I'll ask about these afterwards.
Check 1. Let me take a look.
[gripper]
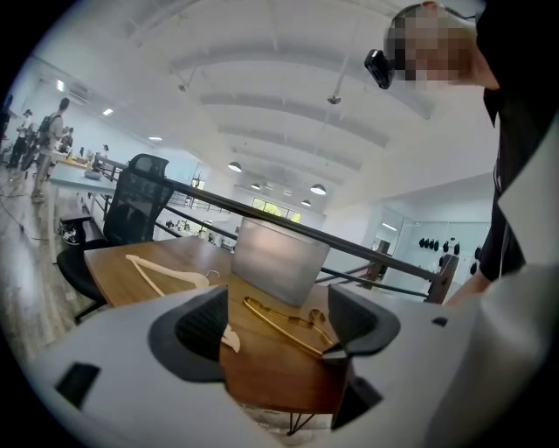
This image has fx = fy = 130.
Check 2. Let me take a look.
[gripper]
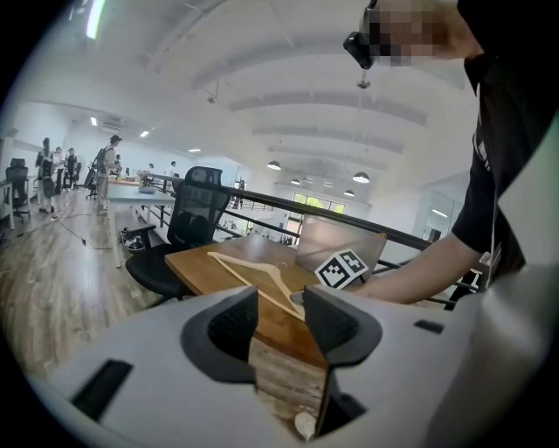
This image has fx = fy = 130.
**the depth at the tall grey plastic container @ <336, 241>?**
About 0.482 m.

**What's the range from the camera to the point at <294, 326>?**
About 0.267 m.

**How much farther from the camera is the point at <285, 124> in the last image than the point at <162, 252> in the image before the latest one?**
3.488 m.

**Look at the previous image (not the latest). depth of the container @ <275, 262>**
About 0.442 m.

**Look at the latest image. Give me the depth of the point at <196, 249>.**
About 0.494 m.

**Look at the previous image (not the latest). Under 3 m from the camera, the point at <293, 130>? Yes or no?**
No.

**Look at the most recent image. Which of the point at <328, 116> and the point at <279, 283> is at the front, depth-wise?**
The point at <279, 283>.

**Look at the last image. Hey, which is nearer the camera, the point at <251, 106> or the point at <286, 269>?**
The point at <286, 269>.

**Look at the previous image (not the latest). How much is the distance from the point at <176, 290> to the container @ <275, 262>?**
About 0.317 m.

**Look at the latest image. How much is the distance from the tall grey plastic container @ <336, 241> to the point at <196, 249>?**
About 0.568 m.

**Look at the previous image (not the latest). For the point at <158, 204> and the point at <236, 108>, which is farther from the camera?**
The point at <236, 108>.

